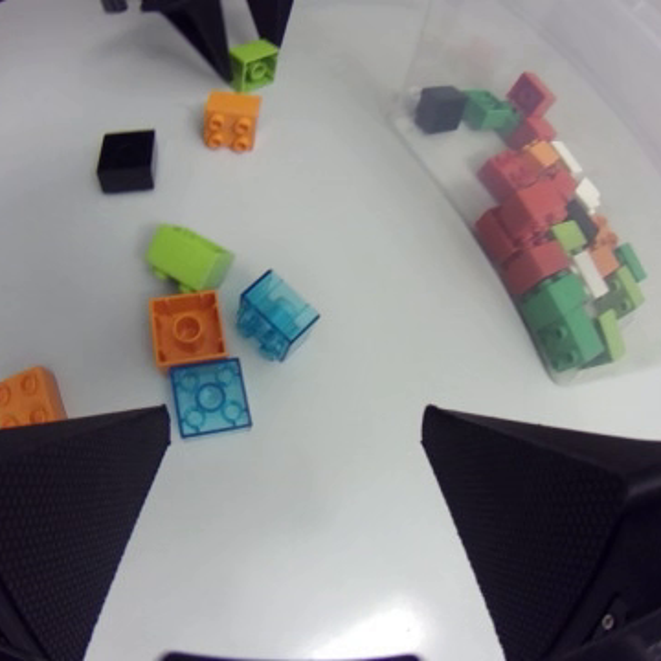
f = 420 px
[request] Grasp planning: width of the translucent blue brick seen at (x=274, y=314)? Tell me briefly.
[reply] About 3.3 centimetres, judging by the image.
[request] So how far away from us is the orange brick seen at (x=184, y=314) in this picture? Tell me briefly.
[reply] About 18.2 centimetres.
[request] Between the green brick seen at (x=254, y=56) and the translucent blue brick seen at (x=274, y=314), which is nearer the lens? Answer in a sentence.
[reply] The translucent blue brick is closest.
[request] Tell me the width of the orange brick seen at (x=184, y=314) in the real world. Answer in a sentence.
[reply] I'd estimate 3.2 centimetres.
